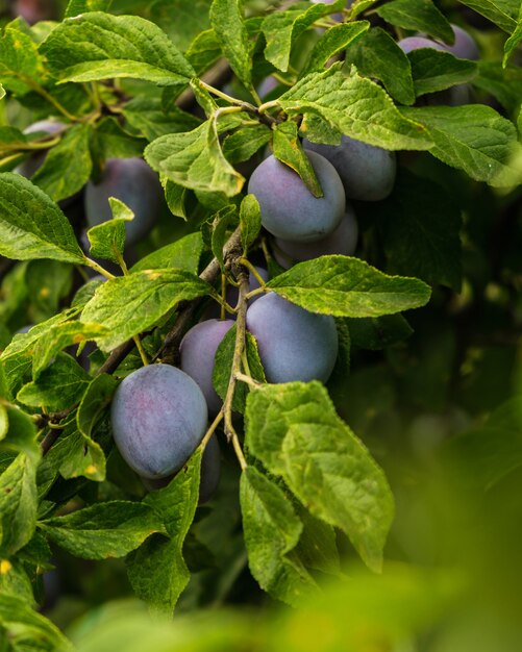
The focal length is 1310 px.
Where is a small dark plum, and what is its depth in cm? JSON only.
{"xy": [157, 420], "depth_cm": 48.0}
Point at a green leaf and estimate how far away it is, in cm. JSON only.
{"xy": [320, 462], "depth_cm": 43.2}
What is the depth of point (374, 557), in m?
0.419
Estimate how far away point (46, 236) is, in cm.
52.2
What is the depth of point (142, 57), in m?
0.531
